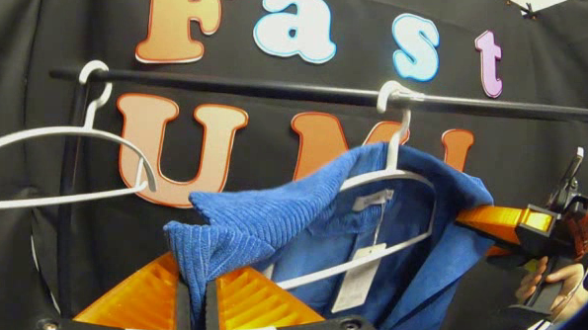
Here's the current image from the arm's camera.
Q: If you measured from the camera, would the black rail near <261, 89> or the point at <230, 296> be closer?
A: the point at <230, 296>
Q: From where this photo was taken, how far away is the point at <157, 273> (mm)?
A: 117 millimeters
Q: distance from the black rail near <261, 89> to the point at <157, 273> (mm)?
A: 219 millimeters
Q: From where the camera sits, does the point at <296, 258> lie nearer than the point at <252, 297>?
A: no
Q: Taking the point at <179, 228> as the closer one, how much farther is the point at <412, 154> (mm)?
A: 181 millimeters
Q: camera to the point at <39, 290> distance pls
Use mm.
A: 702 millimeters
Q: Please compute the straight-line distance between the point at <39, 290> and the point at <230, 296>. Use mm.
A: 1038 millimeters
